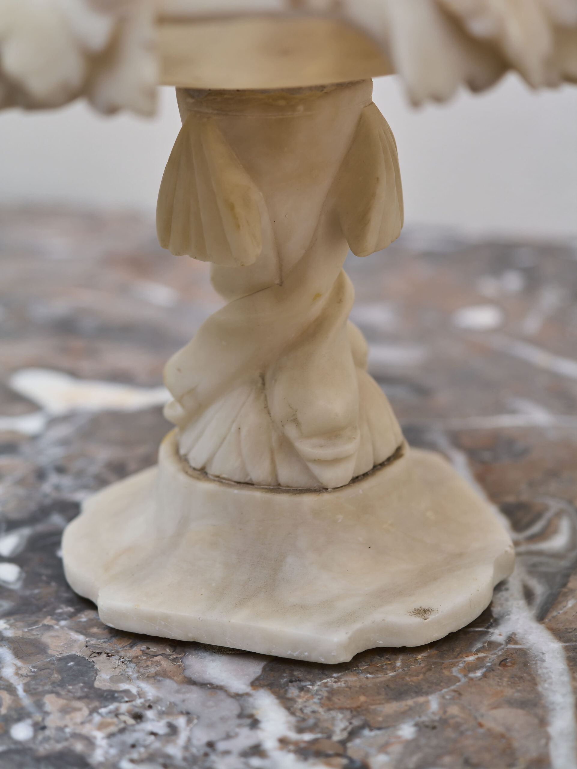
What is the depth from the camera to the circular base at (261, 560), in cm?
54.6
